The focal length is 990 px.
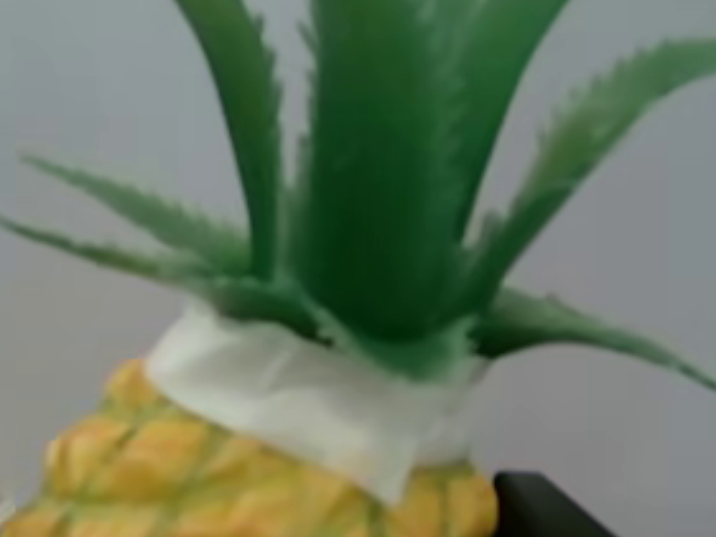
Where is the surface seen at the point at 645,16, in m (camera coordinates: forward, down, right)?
(0.232, -0.060, 0.068)

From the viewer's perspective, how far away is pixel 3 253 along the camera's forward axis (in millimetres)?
495

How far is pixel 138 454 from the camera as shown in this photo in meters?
0.095

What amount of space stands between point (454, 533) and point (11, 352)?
48.3 centimetres

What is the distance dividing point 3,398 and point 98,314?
14.7cm

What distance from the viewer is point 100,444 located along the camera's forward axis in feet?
0.323

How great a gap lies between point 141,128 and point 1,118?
0.097 metres

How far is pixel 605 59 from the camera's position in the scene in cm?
24.4

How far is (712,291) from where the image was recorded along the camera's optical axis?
0.855 ft

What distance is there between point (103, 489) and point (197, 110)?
269 mm

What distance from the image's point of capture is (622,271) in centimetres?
27.5

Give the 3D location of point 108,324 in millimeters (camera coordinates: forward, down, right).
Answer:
(467, 26, -118)

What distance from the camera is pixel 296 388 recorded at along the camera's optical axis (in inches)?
3.86

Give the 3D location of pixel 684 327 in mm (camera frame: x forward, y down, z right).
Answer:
(272, 16, 89)

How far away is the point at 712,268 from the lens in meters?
0.257

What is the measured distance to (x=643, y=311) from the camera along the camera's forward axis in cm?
27.7
